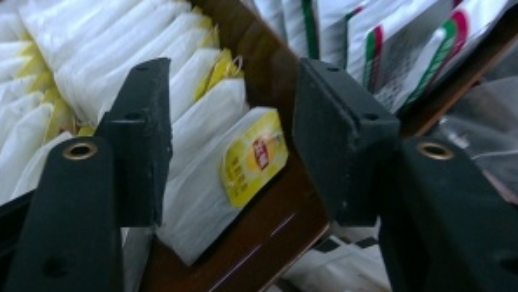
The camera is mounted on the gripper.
Input: depth of the yellow tag at <255, 159>
Output: 139 millimetres.
Input: Give your best guess for how wide the yellow tag at <255, 159> is.
Output: 31 millimetres.
